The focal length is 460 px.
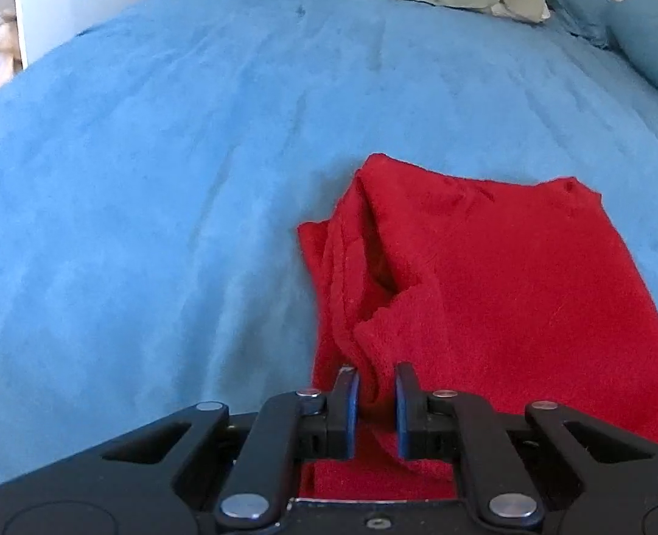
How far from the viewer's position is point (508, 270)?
25.7 cm

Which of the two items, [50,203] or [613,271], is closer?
[613,271]

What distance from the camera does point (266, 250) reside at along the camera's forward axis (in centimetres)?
29.3

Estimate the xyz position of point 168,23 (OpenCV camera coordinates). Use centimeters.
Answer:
(-26.3, -38.3, 61.2)

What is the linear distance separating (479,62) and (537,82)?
10.2 cm

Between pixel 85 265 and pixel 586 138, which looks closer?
pixel 85 265

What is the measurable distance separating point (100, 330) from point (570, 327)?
26.1 centimetres

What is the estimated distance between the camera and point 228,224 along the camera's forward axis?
30.6 cm

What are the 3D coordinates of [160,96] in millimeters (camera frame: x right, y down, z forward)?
(-183, -180, 436)

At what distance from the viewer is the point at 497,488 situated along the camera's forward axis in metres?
0.06

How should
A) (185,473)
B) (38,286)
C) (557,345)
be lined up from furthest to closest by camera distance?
(38,286) → (557,345) → (185,473)

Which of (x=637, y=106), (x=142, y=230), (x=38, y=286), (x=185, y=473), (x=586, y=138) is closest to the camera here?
(x=185, y=473)

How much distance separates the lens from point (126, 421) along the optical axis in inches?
7.72

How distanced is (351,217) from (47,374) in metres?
0.20

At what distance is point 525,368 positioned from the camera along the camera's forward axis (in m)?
0.20

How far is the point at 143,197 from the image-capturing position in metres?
0.32

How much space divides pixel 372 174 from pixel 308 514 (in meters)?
0.28

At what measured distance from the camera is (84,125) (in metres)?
0.38

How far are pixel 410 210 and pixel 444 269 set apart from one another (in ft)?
0.17

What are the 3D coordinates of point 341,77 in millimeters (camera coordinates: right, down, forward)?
(12, -234, 524)

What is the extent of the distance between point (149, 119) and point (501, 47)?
26.81 inches

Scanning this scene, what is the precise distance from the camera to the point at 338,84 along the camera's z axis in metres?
0.51
